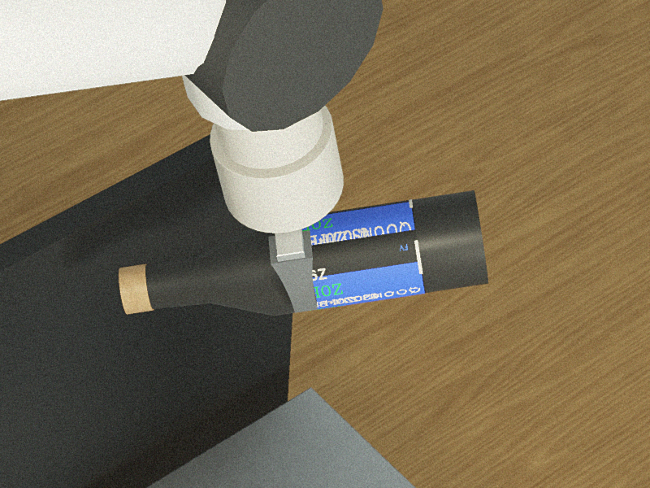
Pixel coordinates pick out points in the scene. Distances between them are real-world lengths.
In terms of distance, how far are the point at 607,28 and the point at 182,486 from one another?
59.62 inches

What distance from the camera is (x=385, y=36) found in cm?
294.5

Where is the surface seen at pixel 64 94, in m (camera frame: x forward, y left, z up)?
(2.836, 0.334, 0.191)

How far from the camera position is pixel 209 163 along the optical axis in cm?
149.8

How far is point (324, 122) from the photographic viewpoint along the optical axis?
1.312m

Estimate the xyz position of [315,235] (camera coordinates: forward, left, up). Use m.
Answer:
(1.385, 0.006, 0.005)

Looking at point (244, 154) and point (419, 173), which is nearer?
point (244, 154)

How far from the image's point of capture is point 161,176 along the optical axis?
4.863 ft

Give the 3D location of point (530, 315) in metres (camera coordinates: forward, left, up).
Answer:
(2.613, -0.242, -0.084)

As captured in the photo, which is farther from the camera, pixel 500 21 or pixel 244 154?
pixel 500 21

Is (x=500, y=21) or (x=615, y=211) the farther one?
(x=500, y=21)

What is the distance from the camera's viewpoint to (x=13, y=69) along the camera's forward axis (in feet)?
3.502

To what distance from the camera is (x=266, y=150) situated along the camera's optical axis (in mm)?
1278

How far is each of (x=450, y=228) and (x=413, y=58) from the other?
5.114ft

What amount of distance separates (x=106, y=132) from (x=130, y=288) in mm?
1409

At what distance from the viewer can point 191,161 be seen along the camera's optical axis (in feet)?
4.900

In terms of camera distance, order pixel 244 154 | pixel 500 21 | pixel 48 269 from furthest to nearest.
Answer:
1. pixel 500 21
2. pixel 48 269
3. pixel 244 154

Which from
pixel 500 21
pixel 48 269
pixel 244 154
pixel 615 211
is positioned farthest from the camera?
pixel 500 21

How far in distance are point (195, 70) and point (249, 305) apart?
251 millimetres

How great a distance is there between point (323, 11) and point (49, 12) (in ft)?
0.573

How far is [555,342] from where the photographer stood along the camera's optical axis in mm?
2585

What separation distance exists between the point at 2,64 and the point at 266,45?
0.167 meters

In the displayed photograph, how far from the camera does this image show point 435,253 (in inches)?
54.19
